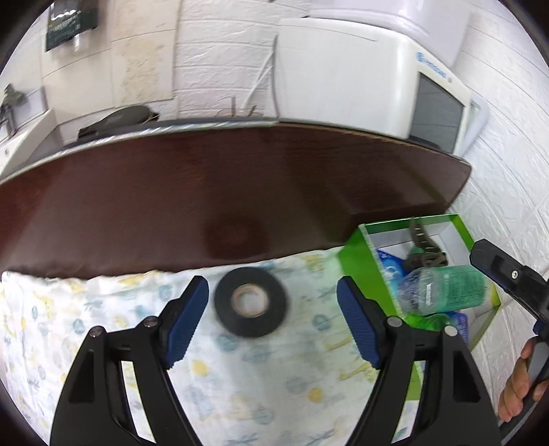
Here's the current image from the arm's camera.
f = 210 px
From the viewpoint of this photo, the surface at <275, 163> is 13.3 centimeters away.
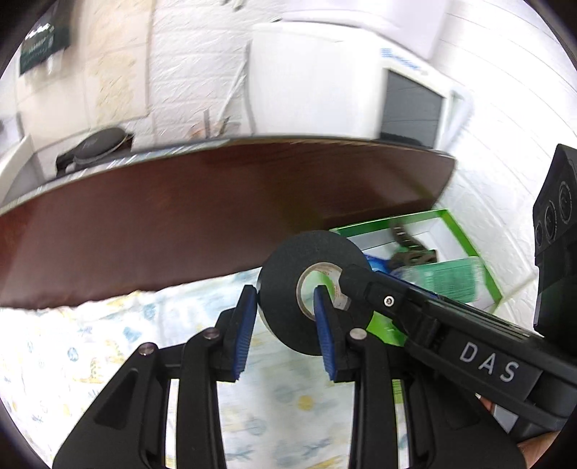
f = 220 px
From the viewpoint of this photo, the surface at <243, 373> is 18.7 centimeters away.
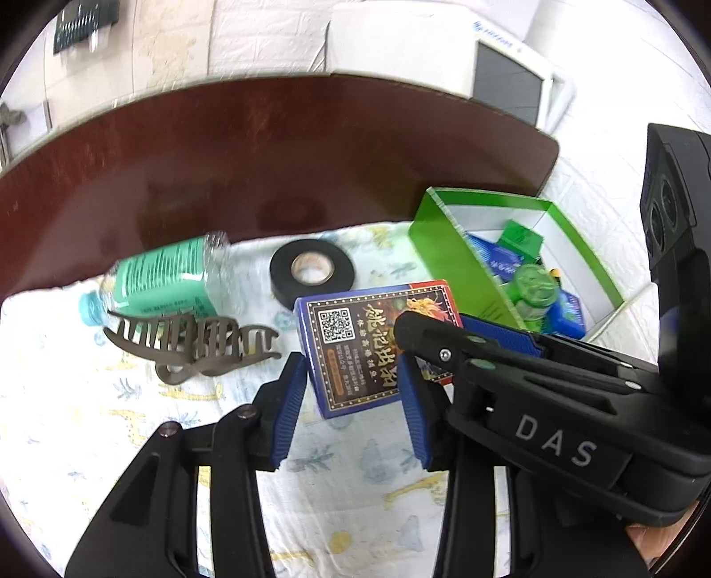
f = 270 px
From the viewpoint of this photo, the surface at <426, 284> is 14.1 centimeters away.
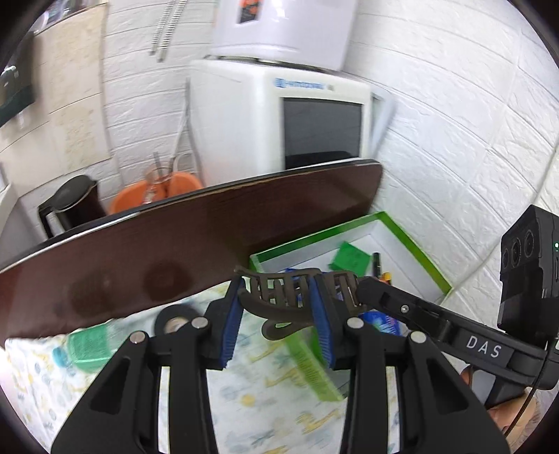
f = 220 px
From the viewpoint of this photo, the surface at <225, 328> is 7.5 centimeters away.
